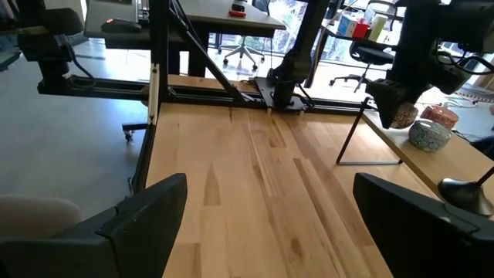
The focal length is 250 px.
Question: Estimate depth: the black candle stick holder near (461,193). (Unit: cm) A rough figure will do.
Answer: 35

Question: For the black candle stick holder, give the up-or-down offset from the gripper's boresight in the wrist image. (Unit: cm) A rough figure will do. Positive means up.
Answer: -14

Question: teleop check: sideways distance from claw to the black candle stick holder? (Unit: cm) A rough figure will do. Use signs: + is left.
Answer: -28

